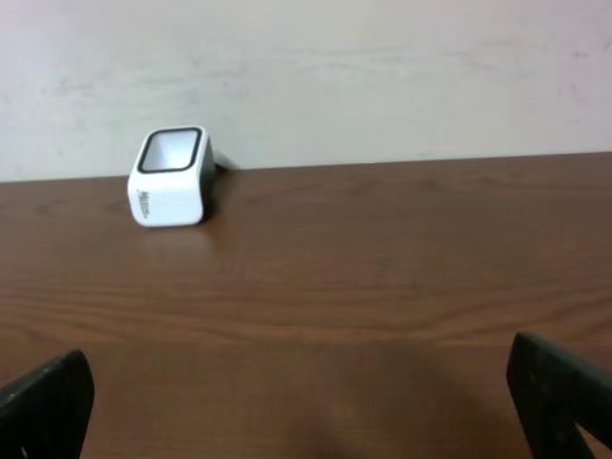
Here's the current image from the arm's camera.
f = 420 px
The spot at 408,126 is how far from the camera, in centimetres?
approx. 56.0 centimetres
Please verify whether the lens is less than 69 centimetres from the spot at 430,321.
yes
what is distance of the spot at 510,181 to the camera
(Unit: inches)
approx. 20.3 inches
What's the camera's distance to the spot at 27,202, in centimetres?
approx. 59.3 centimetres
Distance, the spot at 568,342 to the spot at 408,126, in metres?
approx. 0.342 metres
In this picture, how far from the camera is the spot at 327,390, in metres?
approx. 0.284 metres
